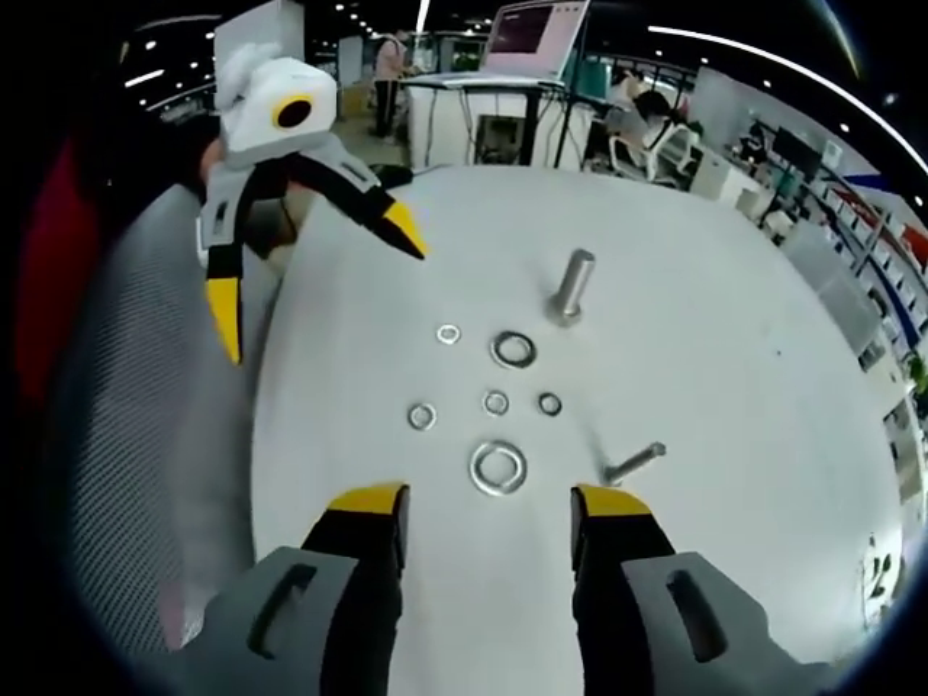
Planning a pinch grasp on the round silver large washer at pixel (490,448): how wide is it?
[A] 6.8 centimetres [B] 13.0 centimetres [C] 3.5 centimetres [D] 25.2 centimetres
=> C
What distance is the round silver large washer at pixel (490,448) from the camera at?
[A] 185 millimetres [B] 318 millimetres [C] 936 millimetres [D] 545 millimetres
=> A
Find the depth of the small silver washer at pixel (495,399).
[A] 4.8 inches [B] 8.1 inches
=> B
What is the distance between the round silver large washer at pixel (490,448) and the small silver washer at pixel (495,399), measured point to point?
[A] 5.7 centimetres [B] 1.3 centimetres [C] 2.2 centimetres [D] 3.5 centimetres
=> D
